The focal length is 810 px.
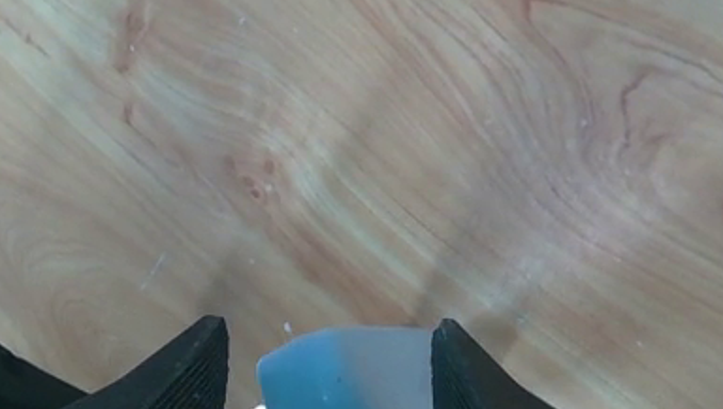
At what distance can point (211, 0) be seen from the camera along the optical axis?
31.2 cm

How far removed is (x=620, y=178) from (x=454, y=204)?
0.052m

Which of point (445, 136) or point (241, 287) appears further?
point (241, 287)

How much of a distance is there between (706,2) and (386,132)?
4.07 inches

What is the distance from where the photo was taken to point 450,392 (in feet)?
0.356

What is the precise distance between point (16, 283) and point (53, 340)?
36mm

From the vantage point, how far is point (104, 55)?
345mm

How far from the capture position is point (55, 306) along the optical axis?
14.31 inches

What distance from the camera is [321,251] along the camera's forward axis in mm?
284

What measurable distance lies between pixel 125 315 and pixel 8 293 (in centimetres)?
8.2

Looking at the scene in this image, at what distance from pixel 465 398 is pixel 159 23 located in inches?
10.34

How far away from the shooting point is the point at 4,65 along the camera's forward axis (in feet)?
1.256

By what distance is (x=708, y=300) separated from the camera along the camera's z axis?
0.707 ft

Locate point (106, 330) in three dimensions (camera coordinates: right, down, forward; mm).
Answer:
(-109, 54, 345)

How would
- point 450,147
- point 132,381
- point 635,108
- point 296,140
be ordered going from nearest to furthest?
point 132,381, point 635,108, point 450,147, point 296,140

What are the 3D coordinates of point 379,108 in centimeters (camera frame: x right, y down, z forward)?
(0.6, -3.2, 27.1)

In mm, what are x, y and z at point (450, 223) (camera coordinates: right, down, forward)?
(28, 6, 257)

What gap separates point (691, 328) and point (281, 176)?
0.482 ft

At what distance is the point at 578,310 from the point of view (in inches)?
9.24

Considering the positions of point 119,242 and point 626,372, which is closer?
point 626,372

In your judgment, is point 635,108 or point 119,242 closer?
point 635,108

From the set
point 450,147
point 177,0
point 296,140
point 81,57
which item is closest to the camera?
point 450,147

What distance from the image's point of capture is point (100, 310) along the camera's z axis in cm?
34.7
